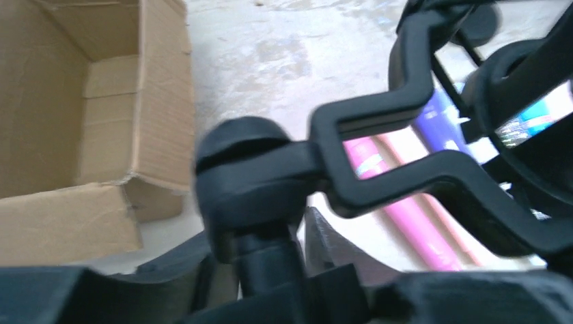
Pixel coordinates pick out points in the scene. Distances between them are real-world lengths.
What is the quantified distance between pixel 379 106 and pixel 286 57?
0.392m

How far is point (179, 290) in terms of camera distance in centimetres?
4.7

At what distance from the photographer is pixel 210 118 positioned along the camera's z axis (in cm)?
40.3

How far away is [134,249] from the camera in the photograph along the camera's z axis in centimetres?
24.7

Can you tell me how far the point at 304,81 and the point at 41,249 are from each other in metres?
0.347

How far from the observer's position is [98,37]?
1.292 feet

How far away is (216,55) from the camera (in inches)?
17.36

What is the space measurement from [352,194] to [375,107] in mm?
24

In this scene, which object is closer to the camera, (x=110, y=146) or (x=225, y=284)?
(x=225, y=284)

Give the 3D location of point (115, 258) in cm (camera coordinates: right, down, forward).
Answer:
(-19.7, 11.1, 33.8)

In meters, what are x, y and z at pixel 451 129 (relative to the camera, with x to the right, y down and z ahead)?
(0.205, -0.041, 0.361)

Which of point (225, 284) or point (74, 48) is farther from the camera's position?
point (74, 48)

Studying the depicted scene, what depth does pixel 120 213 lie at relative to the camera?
0.233 m

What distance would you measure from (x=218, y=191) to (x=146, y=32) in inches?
11.29

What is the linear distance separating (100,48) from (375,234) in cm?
44.4

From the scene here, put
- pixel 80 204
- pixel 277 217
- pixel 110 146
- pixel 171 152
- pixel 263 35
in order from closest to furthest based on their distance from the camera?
1. pixel 277 217
2. pixel 80 204
3. pixel 171 152
4. pixel 110 146
5. pixel 263 35

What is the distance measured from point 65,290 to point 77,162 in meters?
0.416

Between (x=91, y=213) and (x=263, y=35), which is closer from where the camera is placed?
(x=91, y=213)

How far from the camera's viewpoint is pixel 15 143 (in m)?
0.289

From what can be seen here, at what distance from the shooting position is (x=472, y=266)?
333 mm

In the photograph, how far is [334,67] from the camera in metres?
0.435

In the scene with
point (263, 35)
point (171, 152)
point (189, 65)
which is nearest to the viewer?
point (171, 152)

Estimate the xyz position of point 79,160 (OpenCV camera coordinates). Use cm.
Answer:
(-26.2, -0.2, 37.4)
